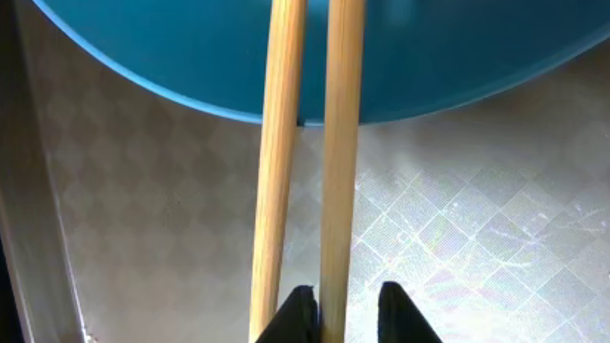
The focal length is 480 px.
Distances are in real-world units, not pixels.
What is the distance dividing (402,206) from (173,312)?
0.102 meters

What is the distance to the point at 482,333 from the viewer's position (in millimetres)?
152

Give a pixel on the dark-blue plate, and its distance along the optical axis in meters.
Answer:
(535, 18), 0.098 meters

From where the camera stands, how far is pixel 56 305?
0.211m

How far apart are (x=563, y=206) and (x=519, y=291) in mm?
30

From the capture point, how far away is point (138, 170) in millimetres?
185

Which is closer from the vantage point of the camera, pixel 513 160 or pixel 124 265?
pixel 513 160

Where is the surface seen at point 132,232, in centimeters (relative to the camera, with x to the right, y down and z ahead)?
(-6.7, 2.4, 19.2)

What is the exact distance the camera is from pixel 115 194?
191 millimetres

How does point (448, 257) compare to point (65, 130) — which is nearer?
point (448, 257)

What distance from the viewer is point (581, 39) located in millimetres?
81

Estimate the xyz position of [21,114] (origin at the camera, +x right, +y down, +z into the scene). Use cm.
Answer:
(-11.2, -2.3, 19.5)

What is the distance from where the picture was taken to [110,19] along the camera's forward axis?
0.125 metres

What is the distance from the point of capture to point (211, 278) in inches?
7.24

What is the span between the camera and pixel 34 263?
20.4 cm

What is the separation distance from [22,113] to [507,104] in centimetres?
18.1

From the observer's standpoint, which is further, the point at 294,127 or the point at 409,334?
the point at 294,127

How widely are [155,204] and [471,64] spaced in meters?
0.131
